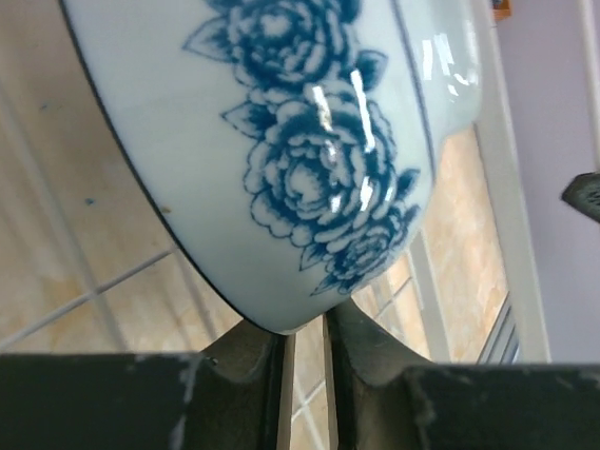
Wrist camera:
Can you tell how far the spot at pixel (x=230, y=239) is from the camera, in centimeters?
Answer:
6.8 centimeters.
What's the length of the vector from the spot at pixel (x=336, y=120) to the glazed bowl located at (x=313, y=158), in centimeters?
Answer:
0.7 centimeters.
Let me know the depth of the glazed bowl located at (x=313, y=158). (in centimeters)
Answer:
6.7 centimeters.
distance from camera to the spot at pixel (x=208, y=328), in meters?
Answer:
0.191 meters.
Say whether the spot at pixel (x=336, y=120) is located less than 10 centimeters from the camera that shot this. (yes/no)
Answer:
Yes.
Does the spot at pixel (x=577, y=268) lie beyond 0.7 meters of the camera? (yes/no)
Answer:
No.
